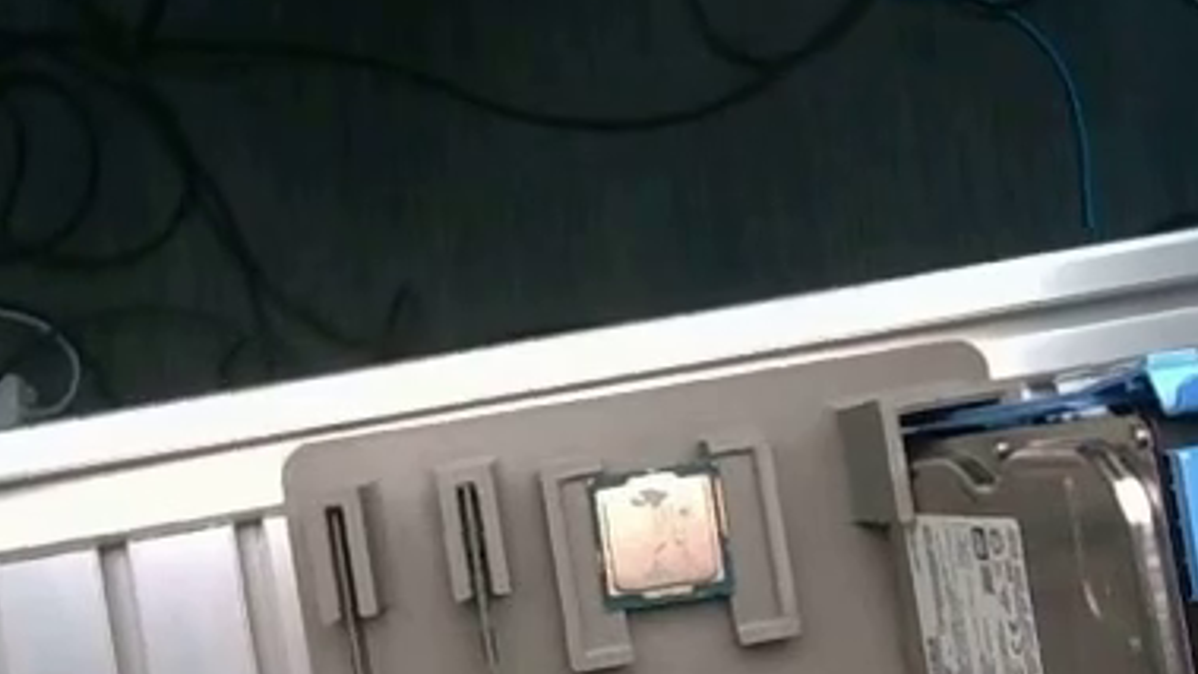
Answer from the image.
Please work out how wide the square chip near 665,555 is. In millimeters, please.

About 33 millimeters

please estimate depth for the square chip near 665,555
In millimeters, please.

About 348 millimeters

